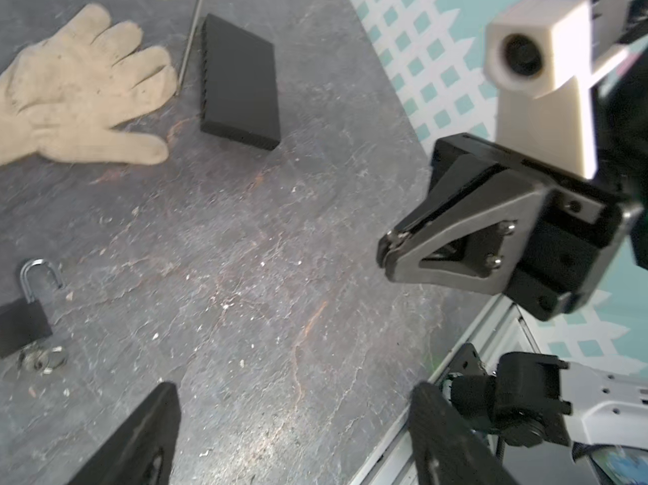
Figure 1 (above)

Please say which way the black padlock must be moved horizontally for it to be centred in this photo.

Right

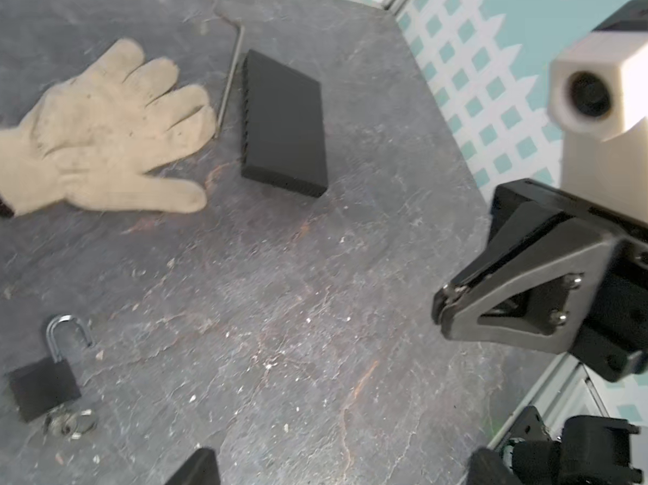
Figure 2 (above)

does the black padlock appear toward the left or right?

Left

